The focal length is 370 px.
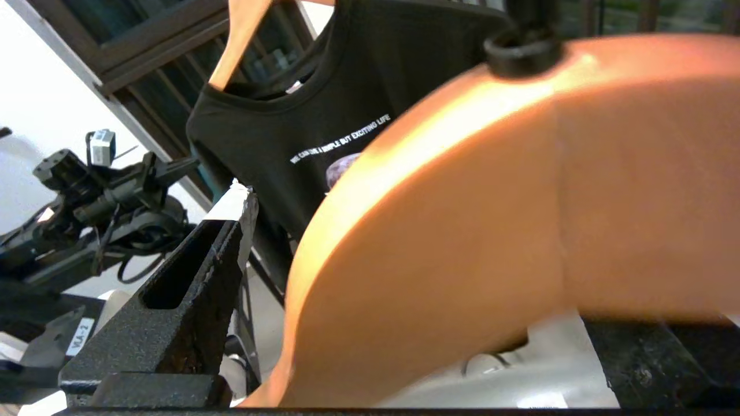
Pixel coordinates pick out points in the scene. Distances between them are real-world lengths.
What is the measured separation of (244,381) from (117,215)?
1.054ft

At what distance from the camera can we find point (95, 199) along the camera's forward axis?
1.832 ft

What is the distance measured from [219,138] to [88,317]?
23.0 centimetres

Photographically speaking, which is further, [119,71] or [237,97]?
[119,71]

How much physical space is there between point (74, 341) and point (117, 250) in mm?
311

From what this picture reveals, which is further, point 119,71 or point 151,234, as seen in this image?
point 119,71

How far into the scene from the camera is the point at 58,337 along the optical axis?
1.070 ft

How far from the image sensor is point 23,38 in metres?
1.118

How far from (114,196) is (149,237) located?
3.44 inches

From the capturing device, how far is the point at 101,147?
0.538 meters

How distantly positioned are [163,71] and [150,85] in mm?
71

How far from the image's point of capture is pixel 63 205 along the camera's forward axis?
0.544 m

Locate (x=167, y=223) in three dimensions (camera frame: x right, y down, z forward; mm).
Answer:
(-330, 22, 600)

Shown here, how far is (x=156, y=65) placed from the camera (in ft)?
4.462

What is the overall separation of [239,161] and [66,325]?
239mm

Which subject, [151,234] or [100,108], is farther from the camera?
[100,108]

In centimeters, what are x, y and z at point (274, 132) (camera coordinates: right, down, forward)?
(-11.8, -9.4, 45.2)

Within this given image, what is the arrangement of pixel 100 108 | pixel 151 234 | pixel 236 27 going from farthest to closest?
pixel 100 108 > pixel 151 234 > pixel 236 27

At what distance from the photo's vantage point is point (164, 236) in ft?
2.020

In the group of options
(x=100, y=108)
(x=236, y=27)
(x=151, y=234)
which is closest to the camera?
(x=236, y=27)

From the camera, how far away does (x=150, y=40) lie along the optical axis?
4.364 feet

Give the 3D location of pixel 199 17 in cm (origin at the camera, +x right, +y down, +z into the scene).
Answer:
(-64.2, -71.6, 137.3)

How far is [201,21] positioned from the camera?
1378mm
